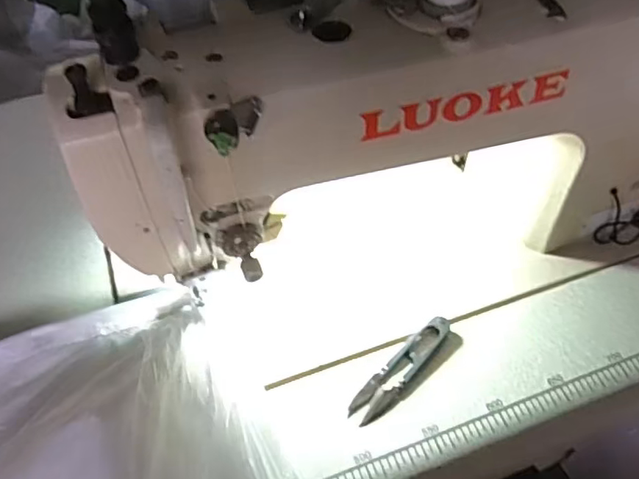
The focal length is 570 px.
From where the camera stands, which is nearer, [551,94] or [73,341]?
[551,94]

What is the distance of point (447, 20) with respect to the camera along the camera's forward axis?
0.301 meters

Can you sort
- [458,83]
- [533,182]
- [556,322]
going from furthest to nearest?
1. [533,182]
2. [556,322]
3. [458,83]

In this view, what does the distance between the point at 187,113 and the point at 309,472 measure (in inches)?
9.63

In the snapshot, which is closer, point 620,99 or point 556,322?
point 620,99

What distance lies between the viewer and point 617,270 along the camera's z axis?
18.68 inches

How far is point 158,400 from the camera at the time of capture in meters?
0.378

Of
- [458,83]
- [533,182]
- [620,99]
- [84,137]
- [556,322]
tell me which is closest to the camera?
[84,137]

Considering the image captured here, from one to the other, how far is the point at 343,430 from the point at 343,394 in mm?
26

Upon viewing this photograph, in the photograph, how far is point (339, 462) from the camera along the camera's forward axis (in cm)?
38.0

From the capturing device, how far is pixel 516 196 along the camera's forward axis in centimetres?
50.6

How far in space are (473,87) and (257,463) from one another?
0.258 meters

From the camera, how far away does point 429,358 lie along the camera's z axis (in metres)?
0.423

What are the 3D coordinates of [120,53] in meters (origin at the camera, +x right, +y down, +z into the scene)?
(-0.099, -0.093, 0.281)

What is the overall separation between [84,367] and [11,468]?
0.275ft

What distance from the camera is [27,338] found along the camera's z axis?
0.423m

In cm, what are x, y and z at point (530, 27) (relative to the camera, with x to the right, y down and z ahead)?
(11.4, -11.5, 30.6)

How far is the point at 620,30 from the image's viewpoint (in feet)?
1.134

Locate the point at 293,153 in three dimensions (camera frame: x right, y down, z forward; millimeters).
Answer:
(-14, -47, 308)

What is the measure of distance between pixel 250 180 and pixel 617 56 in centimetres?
24.7

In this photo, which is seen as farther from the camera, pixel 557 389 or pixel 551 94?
pixel 557 389

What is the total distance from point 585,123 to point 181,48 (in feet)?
0.893

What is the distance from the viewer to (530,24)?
12.07 inches
